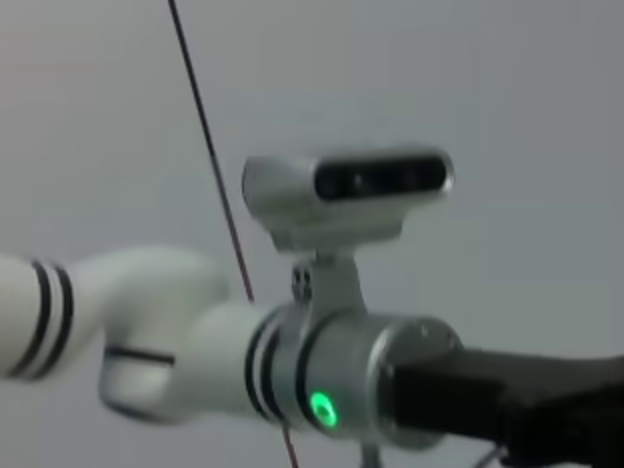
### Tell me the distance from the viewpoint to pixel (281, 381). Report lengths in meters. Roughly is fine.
0.56m.

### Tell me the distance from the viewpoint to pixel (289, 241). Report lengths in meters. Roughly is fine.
0.56m.

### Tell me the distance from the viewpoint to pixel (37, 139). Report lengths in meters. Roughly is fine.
0.85m.

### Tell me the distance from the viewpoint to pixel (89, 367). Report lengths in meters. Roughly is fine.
0.86m.

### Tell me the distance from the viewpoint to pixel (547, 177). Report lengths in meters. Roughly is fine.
0.90m.

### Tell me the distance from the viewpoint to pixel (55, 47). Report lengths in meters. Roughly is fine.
0.85m.

